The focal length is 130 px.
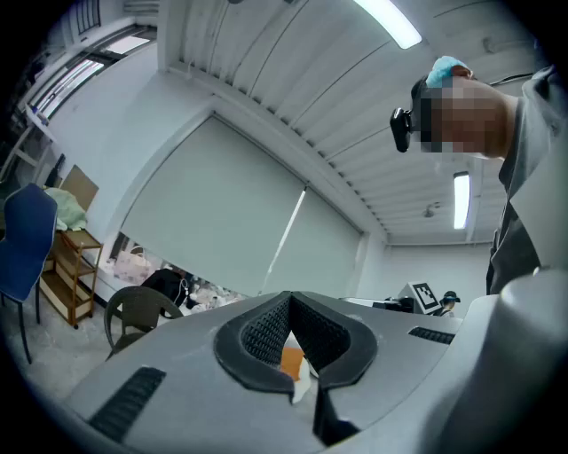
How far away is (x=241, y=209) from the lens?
61.30 inches

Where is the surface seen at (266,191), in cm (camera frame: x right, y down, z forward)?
(-26.9, -45.4, 174.6)

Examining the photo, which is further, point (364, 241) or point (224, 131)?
point (364, 241)

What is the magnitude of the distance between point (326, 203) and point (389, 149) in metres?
1.29

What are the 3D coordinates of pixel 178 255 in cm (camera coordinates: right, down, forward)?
(-111.7, 30.9, 115.6)

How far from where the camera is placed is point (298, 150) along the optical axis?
1.73 meters

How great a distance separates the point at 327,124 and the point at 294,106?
1.554ft

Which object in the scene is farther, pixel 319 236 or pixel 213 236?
pixel 319 236

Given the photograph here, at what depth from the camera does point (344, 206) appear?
2.35 m

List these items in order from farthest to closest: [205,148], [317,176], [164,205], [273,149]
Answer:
[317,176] → [273,149] → [205,148] → [164,205]

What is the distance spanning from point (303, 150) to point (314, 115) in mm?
490

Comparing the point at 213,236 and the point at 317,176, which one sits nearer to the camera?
the point at 213,236

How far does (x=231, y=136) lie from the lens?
5.085 ft

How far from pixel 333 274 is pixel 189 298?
2142 mm

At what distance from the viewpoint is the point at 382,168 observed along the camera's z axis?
1.64m

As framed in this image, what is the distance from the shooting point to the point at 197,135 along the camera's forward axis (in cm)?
132.2

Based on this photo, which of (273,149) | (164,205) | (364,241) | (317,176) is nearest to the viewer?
(164,205)

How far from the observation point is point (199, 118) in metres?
1.24

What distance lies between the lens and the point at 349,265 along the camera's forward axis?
2.49 m

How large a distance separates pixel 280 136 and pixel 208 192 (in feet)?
3.87

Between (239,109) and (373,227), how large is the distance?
314.9 cm

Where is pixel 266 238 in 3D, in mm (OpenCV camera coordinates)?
(-256, 153, 1685)

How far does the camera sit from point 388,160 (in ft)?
4.86
